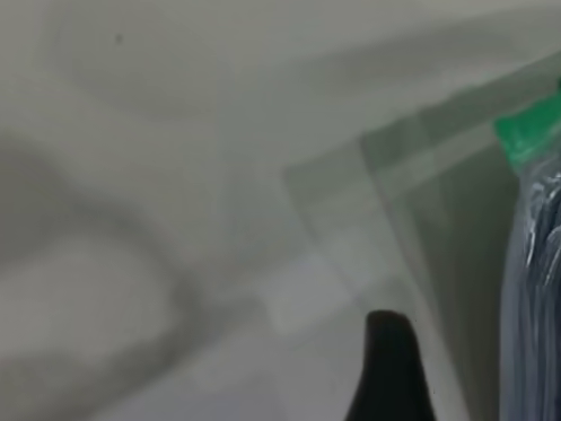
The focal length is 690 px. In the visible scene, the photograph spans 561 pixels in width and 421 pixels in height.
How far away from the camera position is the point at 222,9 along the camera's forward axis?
153 millimetres

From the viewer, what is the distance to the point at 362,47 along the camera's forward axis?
177 millimetres

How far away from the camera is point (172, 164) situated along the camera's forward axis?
0.469 ft

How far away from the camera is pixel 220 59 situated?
0.501 feet

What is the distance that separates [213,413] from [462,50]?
0.404ft

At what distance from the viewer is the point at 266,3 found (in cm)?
16.0

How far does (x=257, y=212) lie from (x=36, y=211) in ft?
0.158

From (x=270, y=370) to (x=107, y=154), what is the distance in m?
0.060

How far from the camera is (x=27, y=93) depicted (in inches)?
5.02

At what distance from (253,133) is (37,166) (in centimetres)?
4.8

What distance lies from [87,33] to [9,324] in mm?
56

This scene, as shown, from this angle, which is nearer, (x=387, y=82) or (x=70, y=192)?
(x=70, y=192)

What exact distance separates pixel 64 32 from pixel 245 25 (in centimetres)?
4.2

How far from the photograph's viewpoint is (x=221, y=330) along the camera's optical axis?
0.148 metres

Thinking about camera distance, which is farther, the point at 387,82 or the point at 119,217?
the point at 387,82

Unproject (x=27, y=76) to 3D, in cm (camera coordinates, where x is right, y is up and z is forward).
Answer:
(-4.6, 2.4, 12.7)

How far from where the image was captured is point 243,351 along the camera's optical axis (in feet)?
0.496

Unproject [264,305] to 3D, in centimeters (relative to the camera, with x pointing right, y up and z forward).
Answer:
(-0.4, -2.1, 15.5)

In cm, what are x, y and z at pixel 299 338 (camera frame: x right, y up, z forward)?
(0.4, -3.0, 16.0)

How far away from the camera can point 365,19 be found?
0.583 ft
